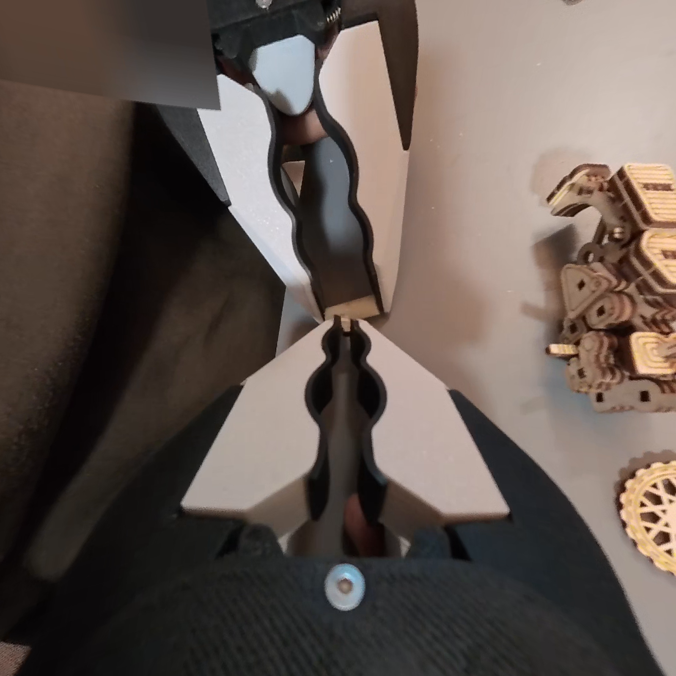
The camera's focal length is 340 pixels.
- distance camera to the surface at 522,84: 17.2 centimeters
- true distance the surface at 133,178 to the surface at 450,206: 15.6 centimeters
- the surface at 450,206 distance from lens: 16.6 centimeters
